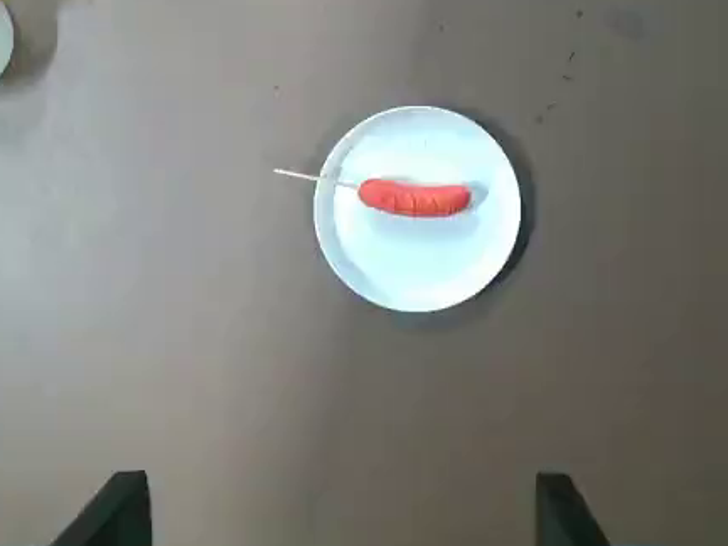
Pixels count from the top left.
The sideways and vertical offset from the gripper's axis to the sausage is 0.010 m to the right and 0.053 m up.
